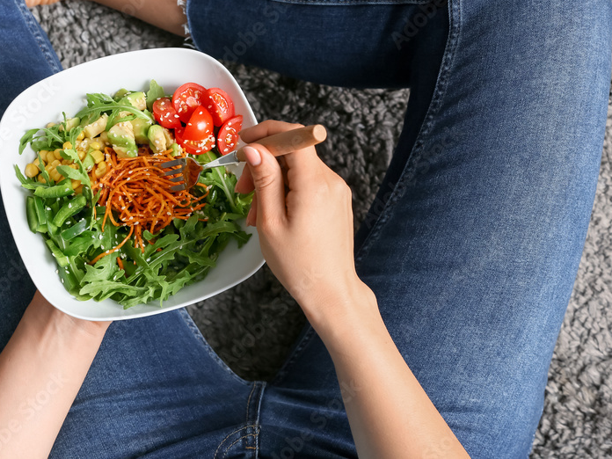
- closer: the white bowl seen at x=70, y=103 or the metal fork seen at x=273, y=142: the metal fork
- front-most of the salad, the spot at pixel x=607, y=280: the salad
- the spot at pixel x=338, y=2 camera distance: 30.3 inches
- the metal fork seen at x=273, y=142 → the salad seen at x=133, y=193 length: 6.1 inches
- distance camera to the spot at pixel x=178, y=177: 26.9 inches
